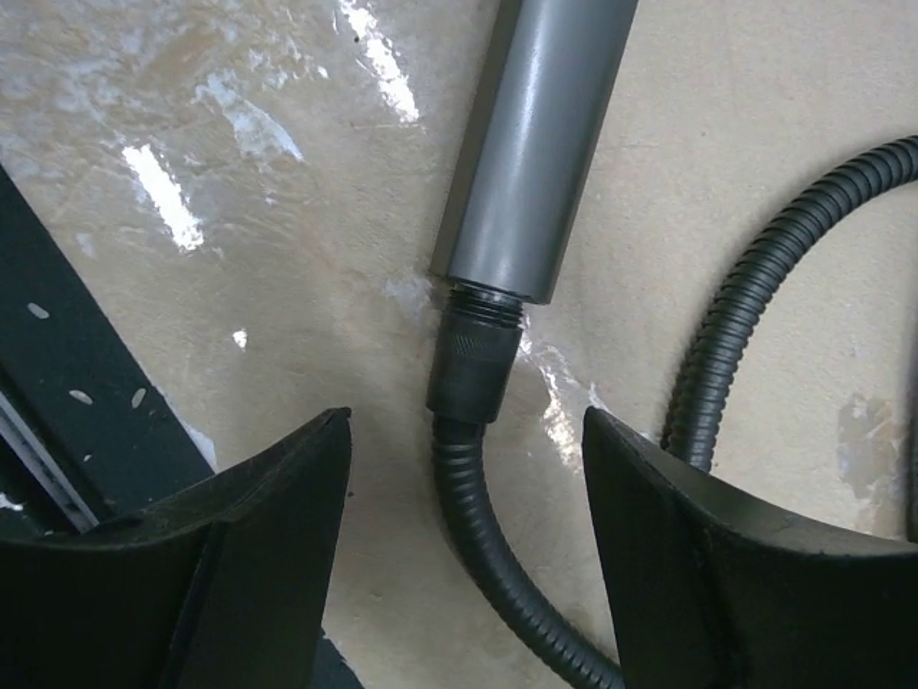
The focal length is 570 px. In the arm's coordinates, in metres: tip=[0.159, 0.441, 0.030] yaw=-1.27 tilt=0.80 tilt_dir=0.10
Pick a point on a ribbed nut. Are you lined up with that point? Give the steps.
Ribbed nut: at (472, 358)
Where the gripper would land, going straight down: (465, 421)
Gap right in the image ≈ 0.001 m
Gap up in the image ≈ 0.016 m
Image right, in the arm's axes = (cos(yaw), sin(yaw)) = (cos(-1.27), sin(-1.27)) = (0.296, -0.955)
Image up, in the arm's axes = (-sin(yaw), cos(yaw)) = (0.955, 0.296)
Move = gap right × image right + gap up × image up = 0.001 × (0.296, -0.955) + 0.016 × (0.955, 0.296) = (0.016, 0.004) m
New position = tip + move = (0.159, 0.441) + (0.016, 0.004) = (0.175, 0.445) m
Length of the move = √(0.016² + 0.004²) = 0.016 m
Lined up (within 0.02 m)? 0.016 < 0.02, so yes
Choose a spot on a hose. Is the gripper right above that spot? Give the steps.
Hose: at (481, 561)
Where the gripper would land, going straight down: (465, 421)
Gap right in the image ≈ 0.005 m
Gap up in the image ≈ -0.044 m
Image right, in the arm's axes = (cos(yaw), sin(yaw)) = (cos(-1.27), sin(-1.27)) = (0.296, -0.955)
Image up, in the arm's axes = (-sin(yaw), cos(yaw)) = (0.955, 0.296)
Move = gap right × image right + gap up × image up = 0.005 × (0.296, -0.955) + (-0.044) × (0.955, 0.296) = (-0.041, -0.018) m
New position = tip + move = (0.159, 0.441) + (-0.041, -0.018) = (0.118, 0.423) m
Length of the move = √((-0.041)² + (-0.018)²) = 0.045 m
Lined up (within 0.02 m)? 0.045 ≥ 0.02, so no
